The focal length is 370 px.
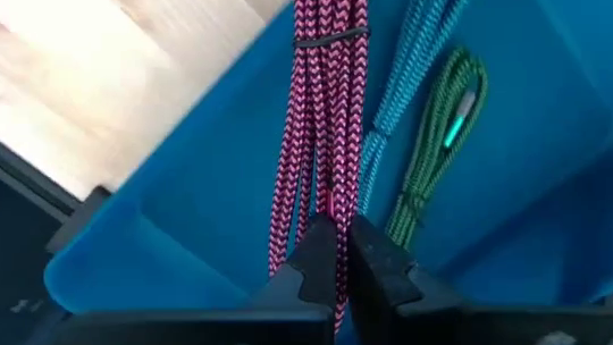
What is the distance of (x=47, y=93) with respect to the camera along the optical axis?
7.30 inches

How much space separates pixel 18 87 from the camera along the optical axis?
0.18 metres

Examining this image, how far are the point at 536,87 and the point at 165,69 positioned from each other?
0.19 m

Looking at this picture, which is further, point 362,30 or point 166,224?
point 166,224

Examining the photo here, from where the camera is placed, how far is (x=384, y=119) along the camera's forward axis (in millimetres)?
182

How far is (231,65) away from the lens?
17.8 cm

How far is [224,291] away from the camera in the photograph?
239 mm

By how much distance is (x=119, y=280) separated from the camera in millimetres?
189

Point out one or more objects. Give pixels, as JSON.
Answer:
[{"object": "teal cable", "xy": [411, 74]}, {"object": "dark green cable", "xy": [443, 136]}, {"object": "maroon cable", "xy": [315, 95]}]

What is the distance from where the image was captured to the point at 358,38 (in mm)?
100

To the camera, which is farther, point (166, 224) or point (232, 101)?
point (166, 224)

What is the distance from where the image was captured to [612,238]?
0.17 m

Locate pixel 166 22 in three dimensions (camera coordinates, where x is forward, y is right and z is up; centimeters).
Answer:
(17.2, -6.6, 7.1)

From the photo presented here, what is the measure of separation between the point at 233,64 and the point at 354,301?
12.7cm

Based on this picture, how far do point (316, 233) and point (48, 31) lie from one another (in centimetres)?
17.2

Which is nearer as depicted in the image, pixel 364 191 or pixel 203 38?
pixel 203 38

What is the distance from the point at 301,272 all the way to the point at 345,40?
0.210ft

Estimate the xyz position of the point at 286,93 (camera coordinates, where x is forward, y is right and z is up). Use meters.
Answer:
(0.188, -0.010, 0.040)
